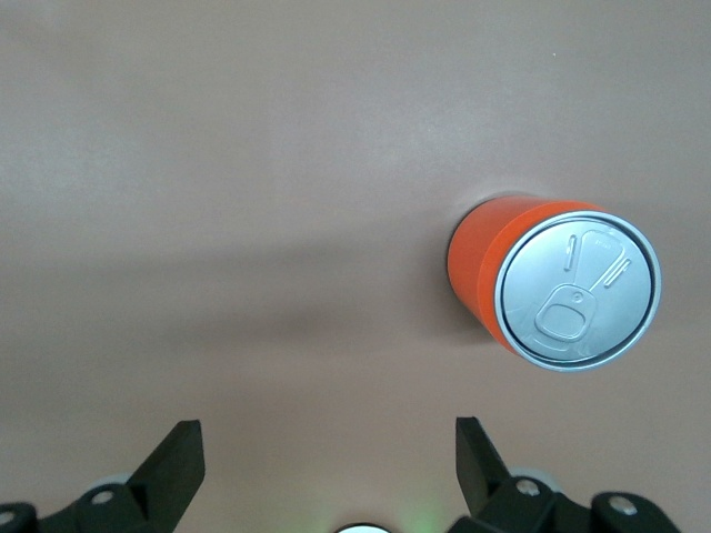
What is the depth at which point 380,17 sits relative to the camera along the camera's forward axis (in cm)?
56.1

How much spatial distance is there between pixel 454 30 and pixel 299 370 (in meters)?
0.530

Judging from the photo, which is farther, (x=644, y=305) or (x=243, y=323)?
(x=243, y=323)

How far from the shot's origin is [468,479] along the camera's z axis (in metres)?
0.133

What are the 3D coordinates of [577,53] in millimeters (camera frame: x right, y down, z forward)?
(290, -285, 565)

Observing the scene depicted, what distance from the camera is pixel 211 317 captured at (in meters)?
0.650

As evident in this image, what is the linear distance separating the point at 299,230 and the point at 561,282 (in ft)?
1.161

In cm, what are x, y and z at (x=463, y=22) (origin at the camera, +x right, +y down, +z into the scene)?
(13.9, -32.3, 56.0)

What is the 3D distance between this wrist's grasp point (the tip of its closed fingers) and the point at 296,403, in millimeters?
542

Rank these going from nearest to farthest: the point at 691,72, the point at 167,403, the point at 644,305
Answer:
the point at 644,305, the point at 691,72, the point at 167,403

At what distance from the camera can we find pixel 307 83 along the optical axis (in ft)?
1.902

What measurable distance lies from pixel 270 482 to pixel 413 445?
245 millimetres

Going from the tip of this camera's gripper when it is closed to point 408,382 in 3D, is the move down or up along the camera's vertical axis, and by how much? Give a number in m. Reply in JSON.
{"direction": "down", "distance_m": 0.117}

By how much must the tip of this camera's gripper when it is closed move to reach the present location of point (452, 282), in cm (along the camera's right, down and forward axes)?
(14.1, -4.0, 43.0)

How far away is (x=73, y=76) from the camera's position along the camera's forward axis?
58.3 cm

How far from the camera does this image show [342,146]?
23.45 inches

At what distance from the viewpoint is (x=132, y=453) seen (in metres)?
0.701

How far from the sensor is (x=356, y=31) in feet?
1.855

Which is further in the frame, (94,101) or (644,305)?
(94,101)

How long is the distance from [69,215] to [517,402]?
730 mm

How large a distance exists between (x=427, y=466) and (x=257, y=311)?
371 mm

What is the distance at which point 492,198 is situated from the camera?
605mm

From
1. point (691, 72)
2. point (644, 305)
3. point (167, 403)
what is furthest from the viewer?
point (167, 403)

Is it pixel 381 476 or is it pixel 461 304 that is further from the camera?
pixel 381 476

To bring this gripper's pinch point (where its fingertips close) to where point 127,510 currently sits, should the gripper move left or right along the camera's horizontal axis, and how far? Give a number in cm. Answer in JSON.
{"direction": "left", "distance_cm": 4.3}

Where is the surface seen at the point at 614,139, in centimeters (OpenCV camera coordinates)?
(35.3, -17.7, 58.5)

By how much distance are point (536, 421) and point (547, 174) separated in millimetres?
380
